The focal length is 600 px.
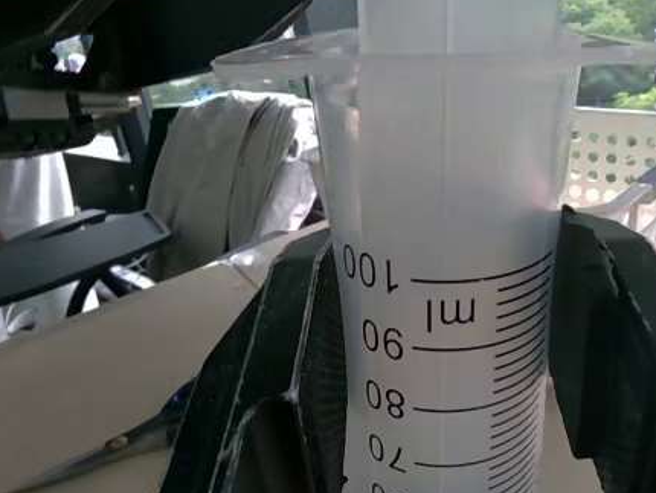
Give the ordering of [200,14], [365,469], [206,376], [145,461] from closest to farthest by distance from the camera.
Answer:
[206,376], [365,469], [200,14], [145,461]

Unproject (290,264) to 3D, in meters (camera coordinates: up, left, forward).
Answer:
(-0.002, 0.005, 0.078)

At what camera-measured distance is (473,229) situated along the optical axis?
0.072m

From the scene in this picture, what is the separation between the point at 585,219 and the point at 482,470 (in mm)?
40

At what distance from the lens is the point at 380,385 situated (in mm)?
85

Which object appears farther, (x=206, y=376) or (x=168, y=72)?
(x=168, y=72)

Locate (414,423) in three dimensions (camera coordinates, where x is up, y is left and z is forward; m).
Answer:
(-0.025, -0.012, 0.086)

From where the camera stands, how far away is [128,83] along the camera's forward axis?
0.561 ft

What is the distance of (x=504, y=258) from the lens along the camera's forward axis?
75 millimetres

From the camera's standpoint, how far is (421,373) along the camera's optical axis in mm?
81

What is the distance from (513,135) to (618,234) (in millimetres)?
21

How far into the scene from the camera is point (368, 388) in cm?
8.6

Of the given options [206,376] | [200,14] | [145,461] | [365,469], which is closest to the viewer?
[206,376]

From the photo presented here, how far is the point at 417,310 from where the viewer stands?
0.077 metres

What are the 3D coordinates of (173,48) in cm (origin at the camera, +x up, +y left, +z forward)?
(5.2, 4.1, 15.8)

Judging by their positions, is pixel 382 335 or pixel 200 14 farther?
pixel 200 14

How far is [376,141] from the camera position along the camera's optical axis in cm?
7.1

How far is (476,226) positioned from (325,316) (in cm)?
2.2

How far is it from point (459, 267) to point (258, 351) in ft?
0.087

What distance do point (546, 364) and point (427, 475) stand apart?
2.4cm

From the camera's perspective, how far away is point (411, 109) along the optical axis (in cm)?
6.8
